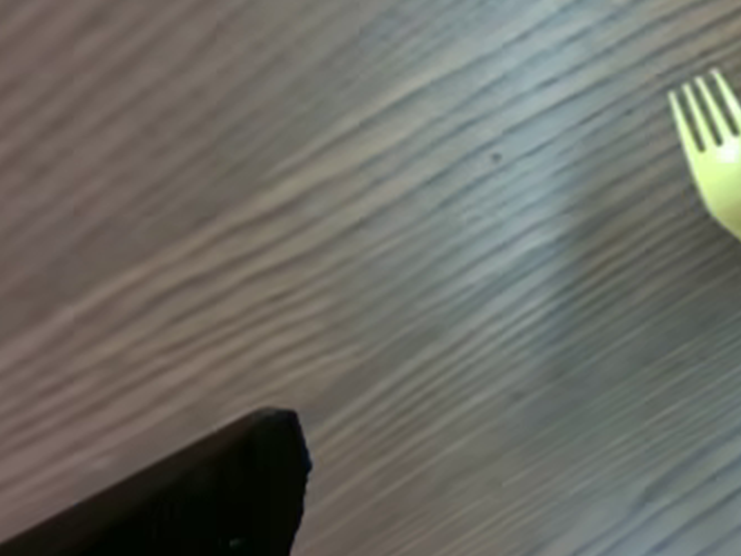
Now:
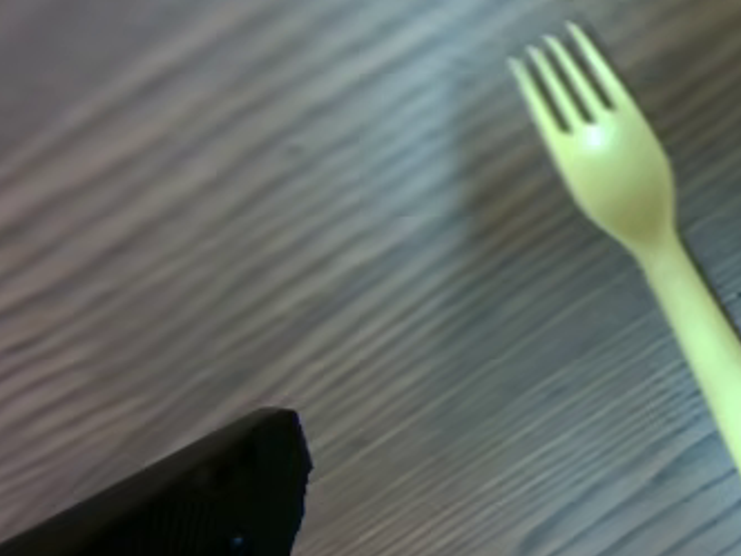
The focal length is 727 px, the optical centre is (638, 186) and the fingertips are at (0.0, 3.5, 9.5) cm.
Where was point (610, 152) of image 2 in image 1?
[735, 168]
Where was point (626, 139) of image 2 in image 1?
out of view
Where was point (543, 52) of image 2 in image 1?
[692, 88]
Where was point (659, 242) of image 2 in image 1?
out of view
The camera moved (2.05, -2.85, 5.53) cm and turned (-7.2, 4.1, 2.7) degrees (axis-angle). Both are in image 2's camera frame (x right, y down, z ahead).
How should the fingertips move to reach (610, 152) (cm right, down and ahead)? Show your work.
Same point in image 1: (735, 168)
Lens distortion: small
Corrected for the turn = (735, 168) rotated by (7.2, -4.1, -2.7) degrees = (680, 73)
Disparity in y = 73 - 152 = -79 px
Pixels from centre = 73 - 186 = -113 px
Depth = (focal length · move down - pixels from centre · move ahead) / disparity = (727 · (-2.85) - (-113) · 5.53) / (-79) = (-2071.95 - (-624.89)) / (-79) = -1447.06 / (-79) = 18.3 cm
Right of the camera = (x - centre x) · depth / focal length = (610 - 638) · 18.3 / 727 = -0.7 cm
Down from the camera = (y - centre y) · depth / focal length = (152 - 186) · 18.3 / 727 = -0.9 cm
Offset = (right, down, depth) - fingertips = (-0.7, -0.9, 18.3) - (0.0, 3.5, 9.5) = (-0.7, -4.4, 8.8) cm
Between the fingers? no
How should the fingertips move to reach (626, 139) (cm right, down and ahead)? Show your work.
Same point in image 1: out of view, so can't triangulate
Depth by eye ≈ 18.1 cm
Right of the camera = (x - centre x) · depth / focal length = (626 - 638) · 18.1 / 727 = -0.3 cm
Down from the camera = (y - centre y) · depth / focal length = (139 - 186) · 18.1 / 727 = -1.2 cm
Offset = (right, down, depth) - fingertips = (-0.3, -1.2, 18.1) - (0.0, 3.5, 9.5) = (-0.3, -4.7, 8.6) cm
Between the fingers? no
